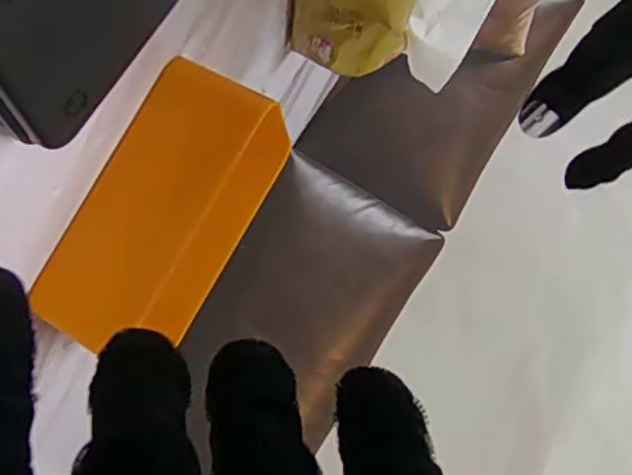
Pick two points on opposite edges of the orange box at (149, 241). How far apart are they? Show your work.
True span ≈ 15.3 cm
Edges: (87, 346), (242, 87)
Apparent span = √((242 - 87)² + (346 - 87)²) = 302 px
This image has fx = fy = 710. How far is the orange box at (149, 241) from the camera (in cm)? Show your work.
Depth = focal length · true span / apparent span = 710 · 15.3 / 302 = 36.0 cm
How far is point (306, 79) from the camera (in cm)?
66.5
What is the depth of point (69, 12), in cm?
23.0
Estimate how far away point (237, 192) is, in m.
0.464
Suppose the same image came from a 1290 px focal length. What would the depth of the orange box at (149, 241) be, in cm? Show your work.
Depth = focal length · true span / apparent span = 1290 · 15.3 / 302 = 65.4 cm
